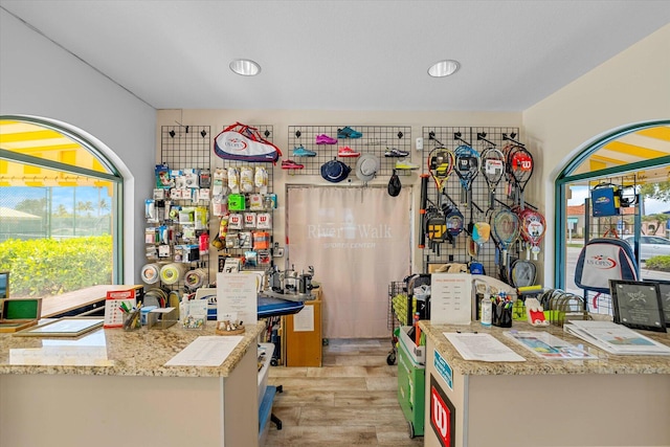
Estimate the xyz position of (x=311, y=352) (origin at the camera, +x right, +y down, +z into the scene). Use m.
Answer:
(-0.25, 1.37, 3.12)

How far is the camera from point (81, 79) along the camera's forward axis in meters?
2.48

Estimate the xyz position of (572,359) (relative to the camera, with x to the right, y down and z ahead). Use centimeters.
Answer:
(105, 60, 129)

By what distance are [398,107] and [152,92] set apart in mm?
2679

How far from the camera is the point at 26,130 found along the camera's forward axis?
2254 mm

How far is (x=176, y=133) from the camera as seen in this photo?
3527mm

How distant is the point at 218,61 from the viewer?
2.43 m

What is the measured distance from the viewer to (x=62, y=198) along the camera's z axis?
2584 millimetres

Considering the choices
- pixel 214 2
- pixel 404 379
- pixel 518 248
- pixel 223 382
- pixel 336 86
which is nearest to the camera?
pixel 223 382

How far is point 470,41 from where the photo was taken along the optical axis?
7.08ft

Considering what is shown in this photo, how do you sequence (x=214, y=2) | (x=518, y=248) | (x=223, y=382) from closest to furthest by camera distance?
(x=223, y=382)
(x=214, y=2)
(x=518, y=248)

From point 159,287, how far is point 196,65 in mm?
2533

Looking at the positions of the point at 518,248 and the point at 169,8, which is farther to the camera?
the point at 518,248

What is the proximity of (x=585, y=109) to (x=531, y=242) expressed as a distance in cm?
136

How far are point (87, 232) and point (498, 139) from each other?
15.1 feet

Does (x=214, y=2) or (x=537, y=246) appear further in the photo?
(x=537, y=246)

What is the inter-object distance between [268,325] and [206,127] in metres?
2.42

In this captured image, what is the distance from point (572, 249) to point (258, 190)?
3.50m

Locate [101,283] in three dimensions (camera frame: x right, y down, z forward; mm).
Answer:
(-2453, 626, 3061)

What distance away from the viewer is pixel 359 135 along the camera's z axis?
338 centimetres

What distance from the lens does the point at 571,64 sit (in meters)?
2.48

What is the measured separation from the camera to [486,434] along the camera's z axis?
1.28 metres

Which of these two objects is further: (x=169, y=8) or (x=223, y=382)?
(x=169, y=8)
